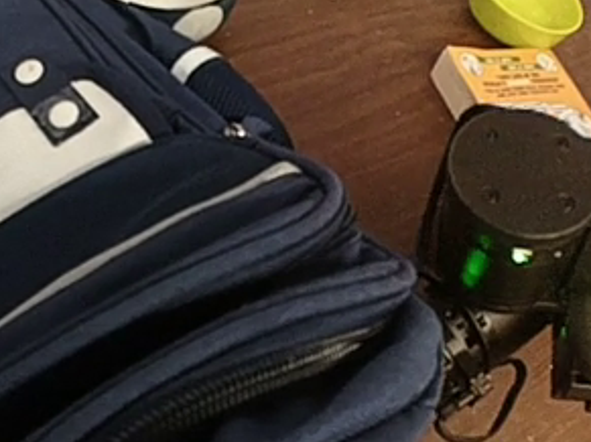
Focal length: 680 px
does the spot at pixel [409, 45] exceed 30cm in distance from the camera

Yes.

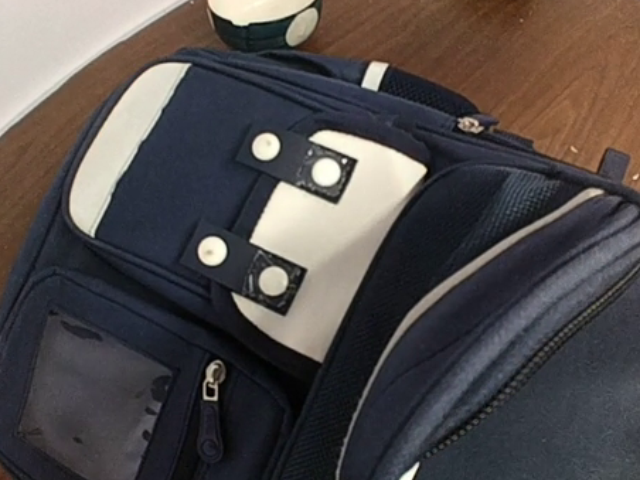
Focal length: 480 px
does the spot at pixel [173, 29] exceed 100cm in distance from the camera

No.

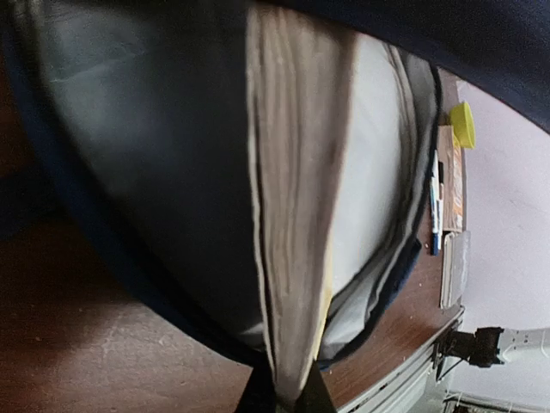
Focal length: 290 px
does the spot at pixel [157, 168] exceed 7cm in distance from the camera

Yes.

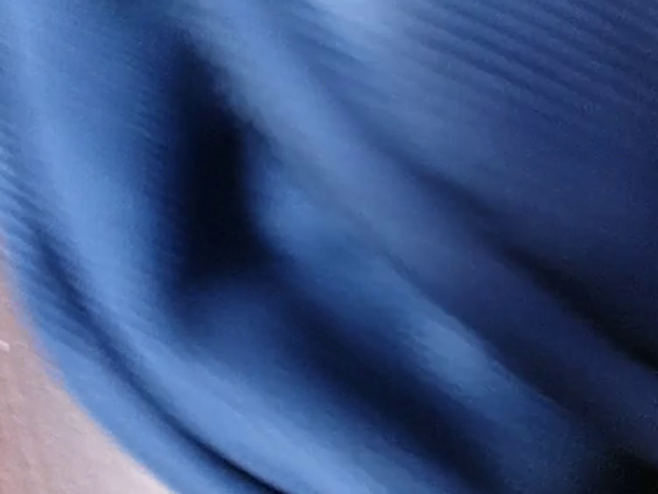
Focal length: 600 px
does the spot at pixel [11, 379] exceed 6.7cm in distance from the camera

Yes.

